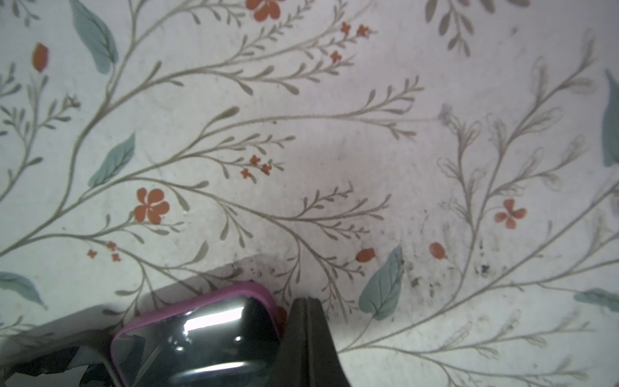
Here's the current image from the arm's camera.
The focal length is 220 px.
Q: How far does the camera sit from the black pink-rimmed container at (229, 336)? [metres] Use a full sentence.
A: The range from the camera to the black pink-rimmed container at (229, 336) is 0.088 meters.
